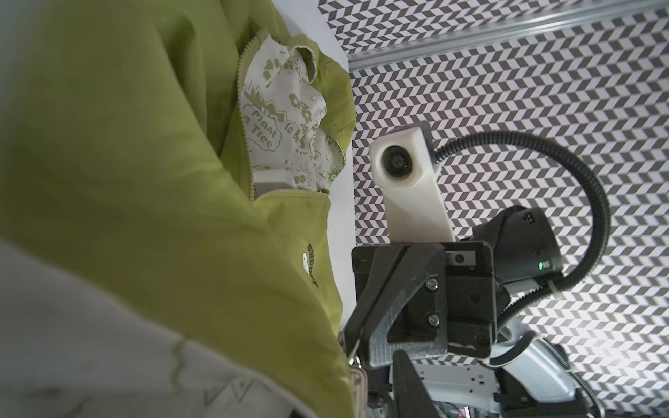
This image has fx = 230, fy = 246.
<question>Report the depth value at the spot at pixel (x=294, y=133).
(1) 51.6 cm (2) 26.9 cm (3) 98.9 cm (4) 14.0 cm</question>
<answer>2</answer>
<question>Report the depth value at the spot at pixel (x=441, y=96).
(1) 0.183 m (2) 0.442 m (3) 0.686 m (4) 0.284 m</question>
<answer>3</answer>
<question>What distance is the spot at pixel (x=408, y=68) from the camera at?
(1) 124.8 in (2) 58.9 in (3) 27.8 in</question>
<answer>3</answer>
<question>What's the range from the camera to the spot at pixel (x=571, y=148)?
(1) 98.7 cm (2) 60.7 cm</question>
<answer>2</answer>
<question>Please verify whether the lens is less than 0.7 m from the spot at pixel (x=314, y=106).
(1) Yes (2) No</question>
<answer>1</answer>
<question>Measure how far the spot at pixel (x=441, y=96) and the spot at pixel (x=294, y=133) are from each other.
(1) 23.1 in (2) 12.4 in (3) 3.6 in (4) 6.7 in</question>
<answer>1</answer>
